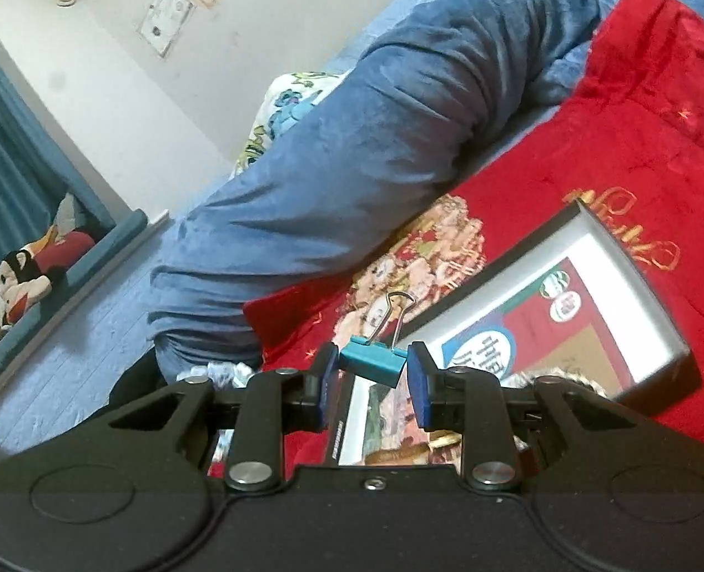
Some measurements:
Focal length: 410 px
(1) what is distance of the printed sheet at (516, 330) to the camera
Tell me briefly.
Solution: Approximately 0.35 m.
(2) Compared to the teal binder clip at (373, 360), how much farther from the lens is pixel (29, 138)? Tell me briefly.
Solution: Around 0.98 m deeper.
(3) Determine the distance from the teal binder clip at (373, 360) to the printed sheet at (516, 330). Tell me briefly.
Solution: Estimated: 0.25 m.
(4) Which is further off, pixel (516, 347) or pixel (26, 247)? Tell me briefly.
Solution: Pixel (26, 247) is more distant.
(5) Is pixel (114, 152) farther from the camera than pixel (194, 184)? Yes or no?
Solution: No
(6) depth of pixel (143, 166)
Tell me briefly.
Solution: The camera is 1.29 m from pixel (143, 166).
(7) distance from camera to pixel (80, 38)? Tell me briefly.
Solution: Looks like 1.21 m.
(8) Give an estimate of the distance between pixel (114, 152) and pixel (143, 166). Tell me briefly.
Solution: It's about 0.12 m.
